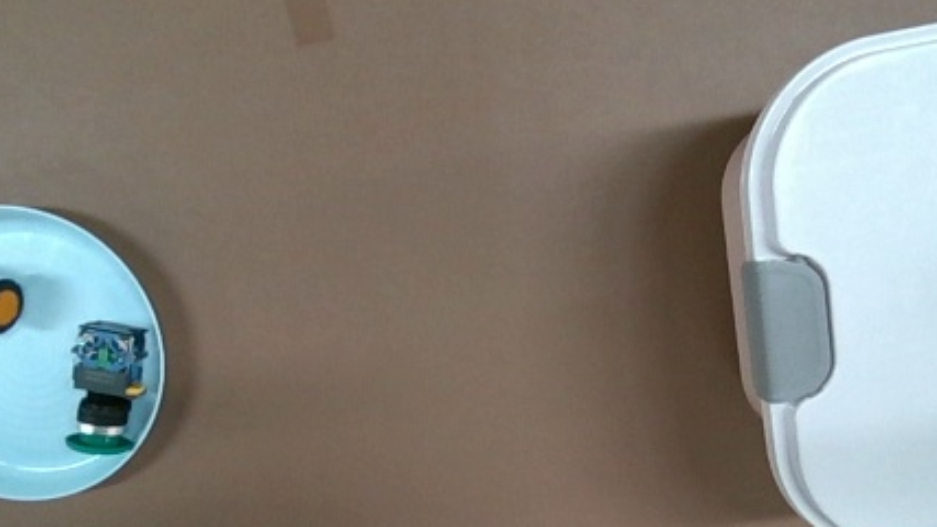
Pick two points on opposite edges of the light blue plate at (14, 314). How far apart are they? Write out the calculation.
Actual size ≈ 18.5 cm
Edges: (14, 207), (14, 499)
Size in the image = 499 - 207 = 292 px
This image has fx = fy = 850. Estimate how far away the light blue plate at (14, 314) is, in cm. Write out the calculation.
Distance from the camera = focal length · actual size / size in the image = 850 · 18.5 / 292 = 53.9 cm
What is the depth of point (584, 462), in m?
0.55
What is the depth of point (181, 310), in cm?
53.3
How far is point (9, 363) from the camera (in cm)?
53.8
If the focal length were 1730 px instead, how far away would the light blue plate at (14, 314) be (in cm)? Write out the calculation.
Distance from the camera = focal length · actual size / size in the image = 1730 · 18.5 / 292 = 109.6 cm
